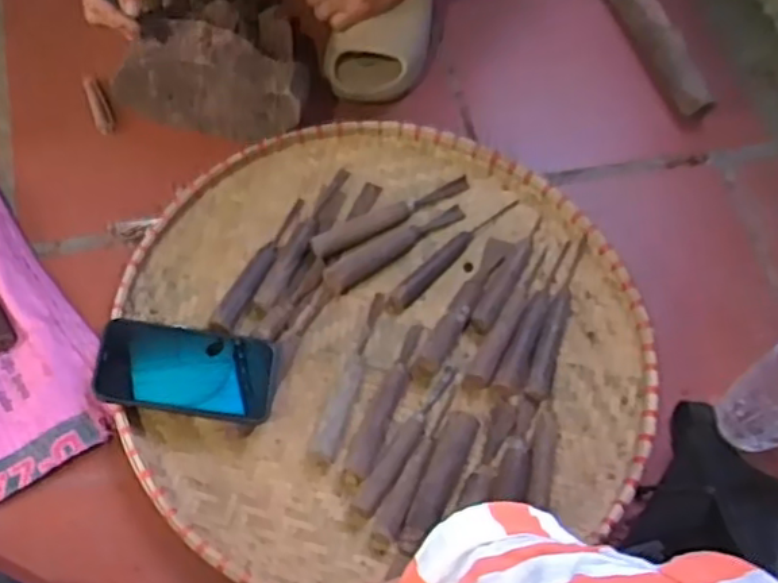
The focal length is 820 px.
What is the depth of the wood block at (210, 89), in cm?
84.7
